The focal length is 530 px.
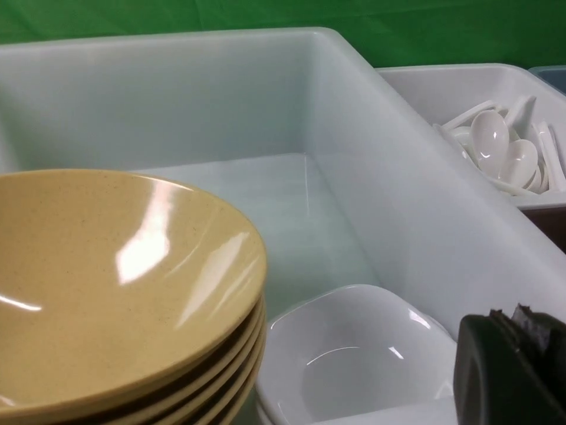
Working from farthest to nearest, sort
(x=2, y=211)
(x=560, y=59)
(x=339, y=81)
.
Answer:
(x=560, y=59) > (x=339, y=81) > (x=2, y=211)

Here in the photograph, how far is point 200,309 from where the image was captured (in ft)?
1.05

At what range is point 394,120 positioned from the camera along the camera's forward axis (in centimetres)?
43.1

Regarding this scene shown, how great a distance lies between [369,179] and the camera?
490 mm

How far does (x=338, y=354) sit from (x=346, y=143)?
23.9cm

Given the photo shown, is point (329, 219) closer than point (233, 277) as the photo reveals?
No

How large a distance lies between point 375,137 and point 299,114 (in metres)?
0.20

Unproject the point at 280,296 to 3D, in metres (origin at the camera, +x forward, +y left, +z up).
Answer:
(0.467, 0.002, -0.073)

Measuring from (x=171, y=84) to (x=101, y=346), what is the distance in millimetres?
355

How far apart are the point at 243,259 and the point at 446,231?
143mm

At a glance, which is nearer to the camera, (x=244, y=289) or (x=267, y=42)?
(x=244, y=289)

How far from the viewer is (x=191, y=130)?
63.9 cm

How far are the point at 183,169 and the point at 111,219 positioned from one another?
28.6 cm

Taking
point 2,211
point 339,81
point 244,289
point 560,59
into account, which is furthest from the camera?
point 560,59

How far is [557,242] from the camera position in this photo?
18.07 inches

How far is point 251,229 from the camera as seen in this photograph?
1.074ft

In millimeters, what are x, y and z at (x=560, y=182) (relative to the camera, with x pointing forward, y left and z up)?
(540, -286, 31)

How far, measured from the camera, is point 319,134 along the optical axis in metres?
0.63

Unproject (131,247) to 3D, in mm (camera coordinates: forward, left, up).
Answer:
(369, 103, -24)

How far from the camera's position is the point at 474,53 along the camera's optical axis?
2.242ft

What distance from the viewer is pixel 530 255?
0.28 m

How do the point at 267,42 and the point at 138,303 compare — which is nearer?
the point at 138,303

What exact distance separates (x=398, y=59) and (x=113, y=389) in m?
0.58
